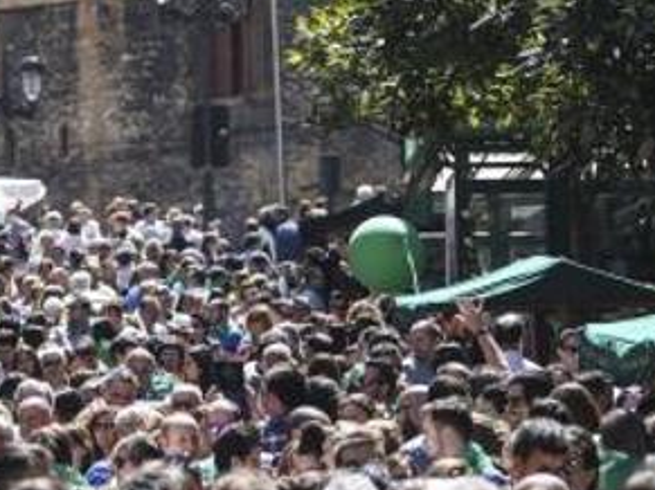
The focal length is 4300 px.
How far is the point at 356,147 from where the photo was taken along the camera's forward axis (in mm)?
71722

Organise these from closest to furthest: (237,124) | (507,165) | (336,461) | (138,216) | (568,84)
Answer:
(336,461) → (568,84) → (507,165) → (138,216) → (237,124)

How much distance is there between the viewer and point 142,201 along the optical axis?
248 ft

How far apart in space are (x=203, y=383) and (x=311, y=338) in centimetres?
72

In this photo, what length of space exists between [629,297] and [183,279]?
16.4 meters

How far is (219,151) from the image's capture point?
60.0m

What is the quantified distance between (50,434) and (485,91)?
18048 mm

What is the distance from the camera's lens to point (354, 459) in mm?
14681

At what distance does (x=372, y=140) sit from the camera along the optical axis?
7129 centimetres

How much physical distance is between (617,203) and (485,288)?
863 cm

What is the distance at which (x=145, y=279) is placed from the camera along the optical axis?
40.8m

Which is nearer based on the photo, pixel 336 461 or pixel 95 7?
pixel 336 461

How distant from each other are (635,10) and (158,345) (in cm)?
355

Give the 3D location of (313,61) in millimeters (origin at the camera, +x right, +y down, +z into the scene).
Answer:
(-134, -1817, 42578)

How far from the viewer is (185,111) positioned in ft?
249

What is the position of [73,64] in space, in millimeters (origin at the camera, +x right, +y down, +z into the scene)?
(-4554, -3245, 76877)

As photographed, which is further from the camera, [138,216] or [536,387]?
[138,216]

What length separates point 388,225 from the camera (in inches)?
1359

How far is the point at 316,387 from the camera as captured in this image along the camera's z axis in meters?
20.1

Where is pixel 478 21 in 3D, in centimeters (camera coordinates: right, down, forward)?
(115, -171, 3282)

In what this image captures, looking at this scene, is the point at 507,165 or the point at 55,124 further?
the point at 55,124

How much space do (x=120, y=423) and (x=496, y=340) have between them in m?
8.99

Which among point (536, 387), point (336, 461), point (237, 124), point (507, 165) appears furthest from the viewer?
point (237, 124)
